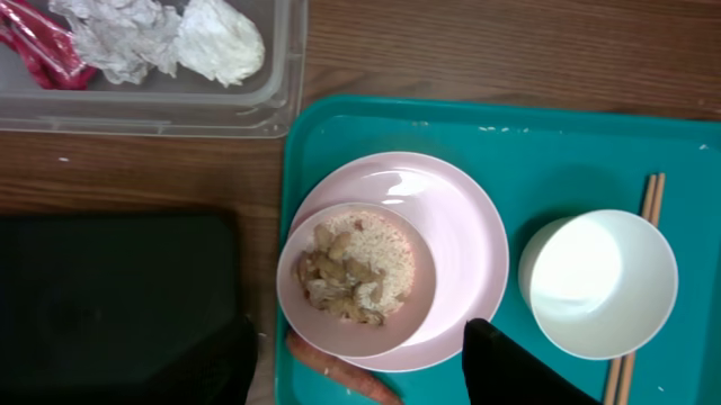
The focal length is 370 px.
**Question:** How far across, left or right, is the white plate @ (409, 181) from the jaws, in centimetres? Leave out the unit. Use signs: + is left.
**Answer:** -4.0

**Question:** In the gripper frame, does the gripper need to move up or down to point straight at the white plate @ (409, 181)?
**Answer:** down

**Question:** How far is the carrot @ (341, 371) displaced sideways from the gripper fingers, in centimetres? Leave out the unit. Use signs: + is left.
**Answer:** 1.7

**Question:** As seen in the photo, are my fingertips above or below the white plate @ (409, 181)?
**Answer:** Below

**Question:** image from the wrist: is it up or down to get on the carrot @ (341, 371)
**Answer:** down

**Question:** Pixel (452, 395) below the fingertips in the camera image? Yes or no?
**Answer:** Yes

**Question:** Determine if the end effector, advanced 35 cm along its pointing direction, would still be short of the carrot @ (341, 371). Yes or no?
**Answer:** No

